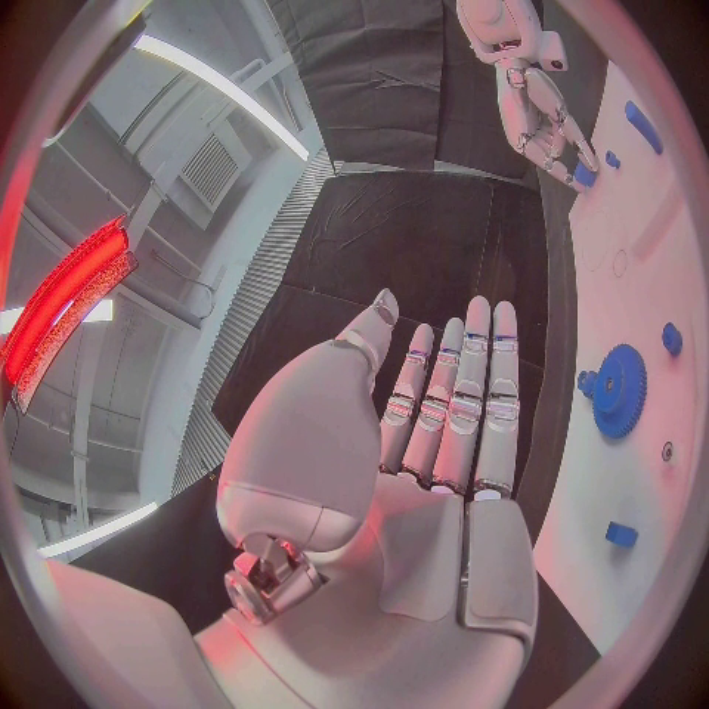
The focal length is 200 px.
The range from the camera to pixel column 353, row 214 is 1.03m.
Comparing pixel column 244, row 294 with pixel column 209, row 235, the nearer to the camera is pixel column 244, row 294.
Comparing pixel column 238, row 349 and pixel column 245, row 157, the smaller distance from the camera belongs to pixel column 238, row 349.
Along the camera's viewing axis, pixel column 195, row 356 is 1.36m out.
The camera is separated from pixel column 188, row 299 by 1.60m.
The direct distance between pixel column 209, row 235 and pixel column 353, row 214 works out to 1.74m.
